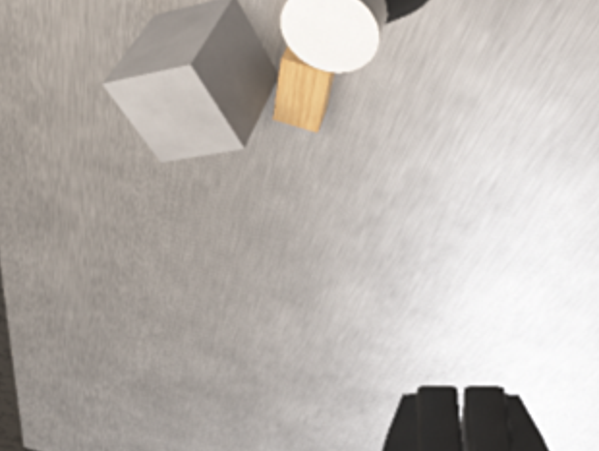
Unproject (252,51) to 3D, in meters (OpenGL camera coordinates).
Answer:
(-0.027, 0.101, -0.422)

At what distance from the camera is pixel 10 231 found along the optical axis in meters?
0.663

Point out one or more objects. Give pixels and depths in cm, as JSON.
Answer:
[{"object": "block", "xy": [302, 93], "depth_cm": 42.5}]

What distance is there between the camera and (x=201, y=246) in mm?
607

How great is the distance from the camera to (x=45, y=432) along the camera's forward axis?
1007 millimetres

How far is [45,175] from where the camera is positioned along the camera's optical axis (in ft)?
1.933

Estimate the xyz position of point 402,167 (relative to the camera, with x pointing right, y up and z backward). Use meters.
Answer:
(0.069, 0.039, -0.478)

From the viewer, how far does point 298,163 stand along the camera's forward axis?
0.503 metres

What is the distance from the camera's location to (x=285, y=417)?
2.645 ft

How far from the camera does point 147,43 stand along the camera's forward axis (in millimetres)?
412

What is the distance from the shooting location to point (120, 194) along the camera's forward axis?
0.583 meters
